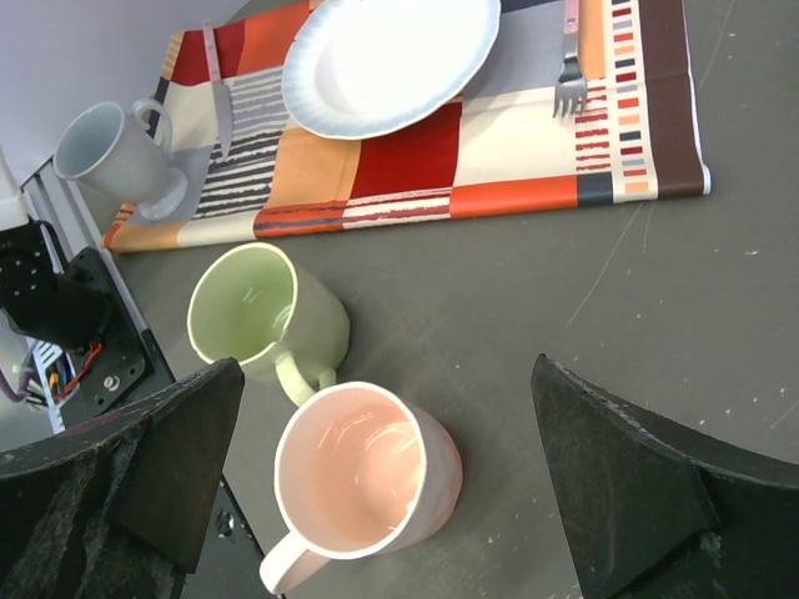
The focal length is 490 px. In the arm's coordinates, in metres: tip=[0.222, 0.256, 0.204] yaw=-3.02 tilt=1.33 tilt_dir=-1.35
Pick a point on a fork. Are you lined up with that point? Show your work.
Fork: pixel (572, 86)
Where the gripper would land if lowered vertically: (495, 456)
Offset right in the image ~ 0.087 m
Offset up in the image ~ 0.276 m
Image right, in the arm's axes = (cos(yaw), sin(yaw)) = (cos(-3.02), sin(-3.02)) = (-0.993, -0.121)
Image up, in the arm's axes = (-sin(yaw), cos(yaw)) = (0.121, -0.993)
Move = offset right * image right + offset up * image up = 0.087 * (-0.993, -0.121) + 0.276 * (0.121, -0.993) = (-0.053, -0.285) m
New position = tip + move = (0.222, 0.256) + (-0.053, -0.285) = (0.169, -0.029) m
Distance to move = sqrt((-0.053)**2 + (-0.285)**2) = 0.290 m
Lined up (within 0.02 m)? 0.290 >= 0.02, so no
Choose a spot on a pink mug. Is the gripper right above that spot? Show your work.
Pink mug: pixel (367, 467)
Where the gripper would land if lowered vertically: (495, 456)
Offset right in the image ~ -0.084 m
Offset up in the image ~ -0.005 m
Image right, in the arm's axes = (cos(yaw), sin(yaw)) = (cos(-3.02), sin(-3.02)) = (-0.993, -0.121)
Image up, in the arm's axes = (-sin(yaw), cos(yaw)) = (0.121, -0.993)
Move = offset right * image right + offset up * image up = -0.084 * (-0.993, -0.121) + (-0.005) * (0.121, -0.993) = (0.083, 0.015) m
New position = tip + move = (0.222, 0.256) + (0.083, 0.015) = (0.305, 0.271) m
Distance to move = sqrt(0.083**2 + 0.015**2) = 0.084 m
Lined up (within 0.02 m)? 0.084 >= 0.02, so no
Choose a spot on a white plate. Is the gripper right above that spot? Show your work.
White plate: pixel (372, 65)
Where the gripper would land if lowered vertically: (495, 456)
Offset right in the image ~ -0.082 m
Offset up in the image ~ 0.357 m
Image right, in the arm's axes = (cos(yaw), sin(yaw)) = (cos(-3.02), sin(-3.02)) = (-0.993, -0.121)
Image up, in the arm's axes = (-sin(yaw), cos(yaw)) = (0.121, -0.993)
Move = offset right * image right + offset up * image up = -0.082 * (-0.993, -0.121) + 0.357 * (0.121, -0.993) = (0.125, -0.345) m
New position = tip + move = (0.222, 0.256) + (0.125, -0.345) = (0.347, -0.089) m
Distance to move = sqrt(0.125**2 + (-0.345)**2) = 0.367 m
Lined up (within 0.02 m)? 0.367 >= 0.02, so no
